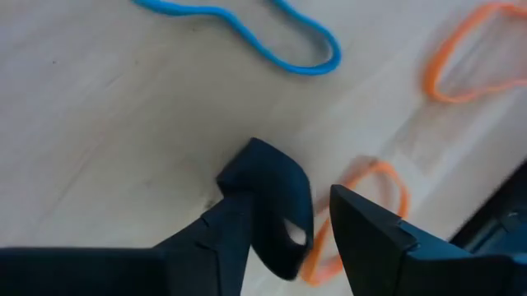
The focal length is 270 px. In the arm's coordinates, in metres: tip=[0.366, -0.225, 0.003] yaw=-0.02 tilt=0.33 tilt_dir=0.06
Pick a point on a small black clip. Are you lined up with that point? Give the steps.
Small black clip: pixel (273, 201)
Where the gripper would land: (290, 196)
Error right in the picture ≈ -0.009 m
Error up in the picture ≈ 0.002 m
Picture right, in the arm's axes = (cos(yaw), sin(yaw)) = (cos(-0.02), sin(-0.02)) = (1.000, -0.020)
Picture up, in the arm's axes = (-sin(yaw), cos(yaw)) = (0.020, 1.000)
Move = error right × picture right + error up × picture up = -0.009 × (1.000, -0.020) + 0.002 × (0.020, 1.000) = (-0.009, 0.002) m
Goal = tip + move = (0.366, -0.225) + (-0.009, 0.002) = (0.357, -0.223) m
Distance to move = √((-0.009)² + 0.002²) = 0.009 m
Lined up (within 0.02 m)? 0.009 < 0.02, so yes
